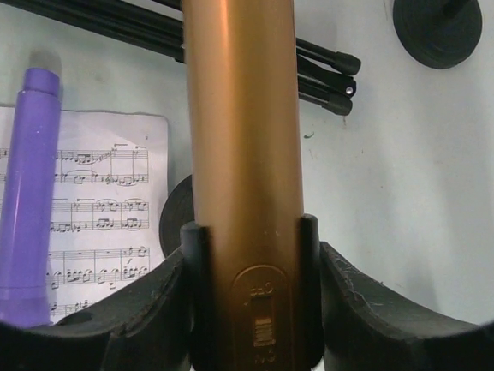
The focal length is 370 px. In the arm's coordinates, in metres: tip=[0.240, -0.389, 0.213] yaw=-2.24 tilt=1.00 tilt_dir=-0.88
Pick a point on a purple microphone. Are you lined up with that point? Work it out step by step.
Purple microphone: pixel (15, 306)
Spot straight below the gripper: (259, 250)
Gap right in the picture ≈ -0.135 m
Gap up in the picture ≈ -0.043 m
Picture right, in the arm's axes = (cos(yaw), sin(yaw)) = (cos(-2.24), sin(-2.24)) = (-0.620, -0.784)
Picture up, in the arm's axes = (-sin(yaw), cos(yaw)) = (0.784, -0.620)
Move = gap right · picture right + gap up · picture up = -0.135 · (-0.620, -0.784) + (-0.043) · (0.784, -0.620) = (0.050, 0.133) m
New position = tip + move = (0.240, -0.389) + (0.050, 0.133) = (0.290, -0.256) m
Length of the move = √(0.050² + 0.133²) = 0.142 m
Lined up (within 0.02 m)? 0.142 ≥ 0.02, so no
